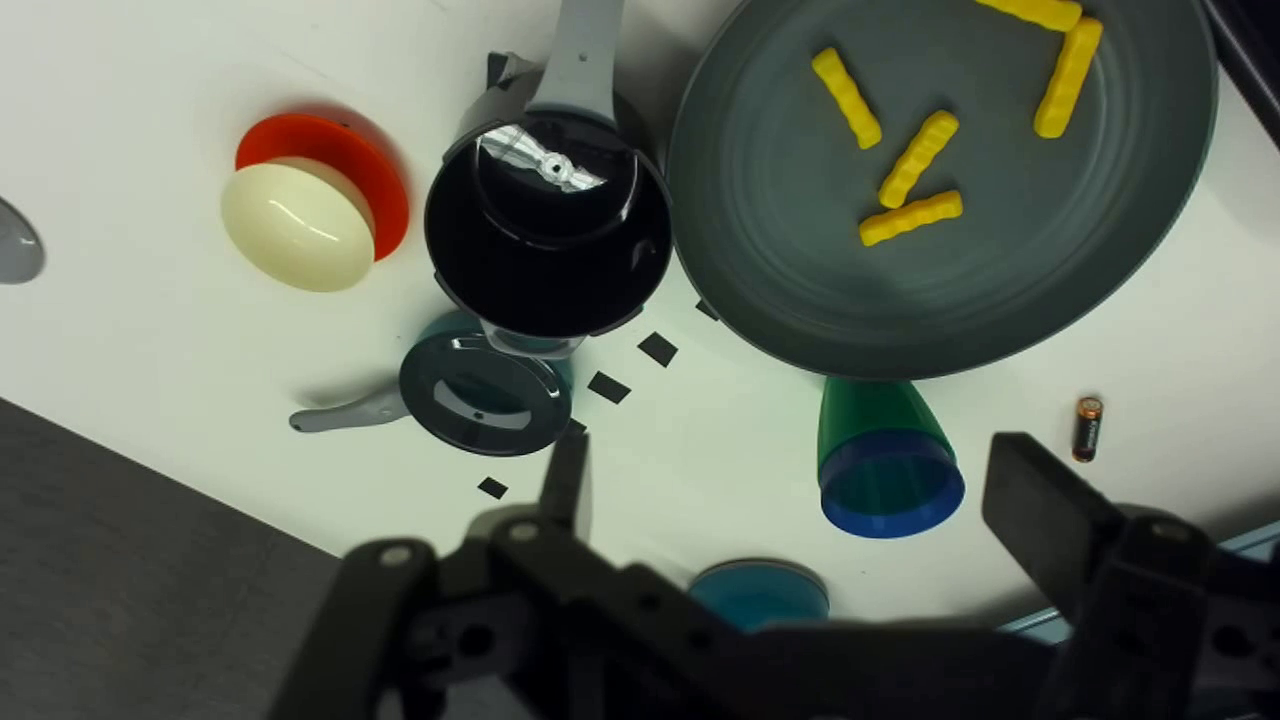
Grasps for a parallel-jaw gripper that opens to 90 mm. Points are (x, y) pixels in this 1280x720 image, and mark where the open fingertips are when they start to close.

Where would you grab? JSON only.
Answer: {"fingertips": [[817, 115], [878, 75]]}

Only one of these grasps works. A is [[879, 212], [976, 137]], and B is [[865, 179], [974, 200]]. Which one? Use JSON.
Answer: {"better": "B", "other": "finger_hits_object"}

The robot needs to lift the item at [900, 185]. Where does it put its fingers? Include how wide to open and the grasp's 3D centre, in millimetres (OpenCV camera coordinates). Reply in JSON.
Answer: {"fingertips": [[866, 170], [978, 199]], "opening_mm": 63, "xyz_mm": [147, -94, 386]}

